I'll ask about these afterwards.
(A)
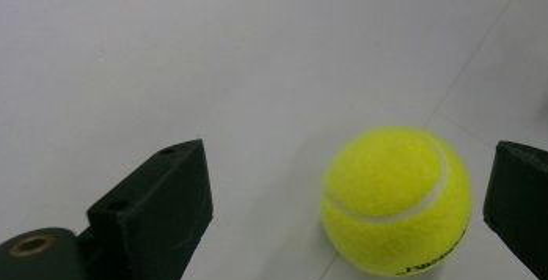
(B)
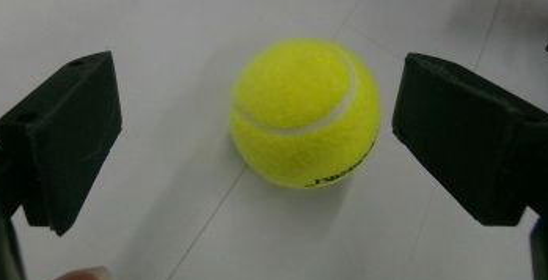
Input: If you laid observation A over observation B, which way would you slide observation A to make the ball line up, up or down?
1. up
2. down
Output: 1
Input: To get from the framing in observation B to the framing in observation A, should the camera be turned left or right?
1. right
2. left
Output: 2
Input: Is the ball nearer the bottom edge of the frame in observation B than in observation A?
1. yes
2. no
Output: 2
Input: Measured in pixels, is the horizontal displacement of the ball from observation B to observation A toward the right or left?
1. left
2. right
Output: 2
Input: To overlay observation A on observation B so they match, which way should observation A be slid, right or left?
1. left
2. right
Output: 1
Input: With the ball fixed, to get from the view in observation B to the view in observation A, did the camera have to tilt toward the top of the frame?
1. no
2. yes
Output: 2
